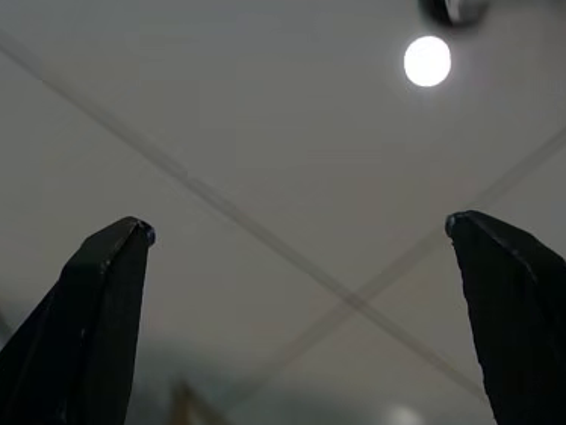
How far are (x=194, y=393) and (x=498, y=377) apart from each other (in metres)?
0.874

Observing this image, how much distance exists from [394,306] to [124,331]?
76.9cm

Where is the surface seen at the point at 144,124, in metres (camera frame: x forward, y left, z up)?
(0.718, 0.165, 0.105)

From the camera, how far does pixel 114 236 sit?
0.312 ft

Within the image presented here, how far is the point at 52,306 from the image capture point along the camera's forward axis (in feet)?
0.258

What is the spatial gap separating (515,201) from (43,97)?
1.870ft

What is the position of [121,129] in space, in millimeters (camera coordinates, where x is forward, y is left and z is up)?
(723, 193, 100)

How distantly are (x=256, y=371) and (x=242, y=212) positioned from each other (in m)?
0.254

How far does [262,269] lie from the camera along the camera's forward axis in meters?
0.823

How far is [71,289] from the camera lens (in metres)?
0.081

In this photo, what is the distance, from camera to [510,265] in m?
0.091

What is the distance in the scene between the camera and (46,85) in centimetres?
69.7

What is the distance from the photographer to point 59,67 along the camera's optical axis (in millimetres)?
683

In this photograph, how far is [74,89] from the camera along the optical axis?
69.8 cm

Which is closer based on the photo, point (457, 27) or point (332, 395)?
point (457, 27)

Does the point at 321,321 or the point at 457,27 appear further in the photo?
the point at 321,321

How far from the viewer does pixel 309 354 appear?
34.64 inches

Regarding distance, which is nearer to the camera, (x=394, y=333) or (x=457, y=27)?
(x=457, y=27)

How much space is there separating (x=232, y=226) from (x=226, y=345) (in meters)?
0.192

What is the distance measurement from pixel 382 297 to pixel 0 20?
0.580m

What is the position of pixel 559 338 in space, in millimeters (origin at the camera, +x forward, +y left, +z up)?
(79, -34, -15)
